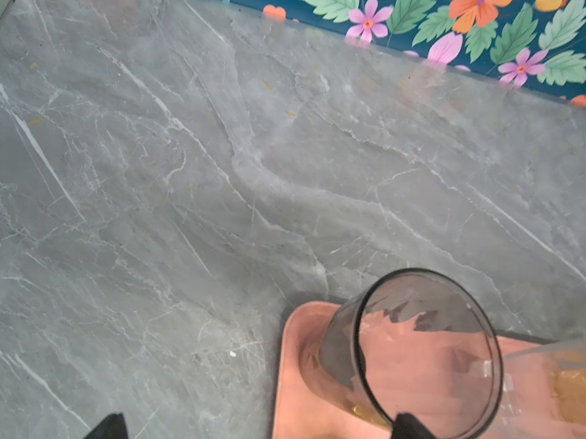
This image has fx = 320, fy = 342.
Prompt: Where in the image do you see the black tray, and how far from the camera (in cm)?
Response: not found

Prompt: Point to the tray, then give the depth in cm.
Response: (282, 427), 27.1 centimetres

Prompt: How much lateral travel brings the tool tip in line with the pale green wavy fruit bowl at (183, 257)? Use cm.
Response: no pale green wavy fruit bowl visible

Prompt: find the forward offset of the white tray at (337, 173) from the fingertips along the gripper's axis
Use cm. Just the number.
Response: no white tray in view

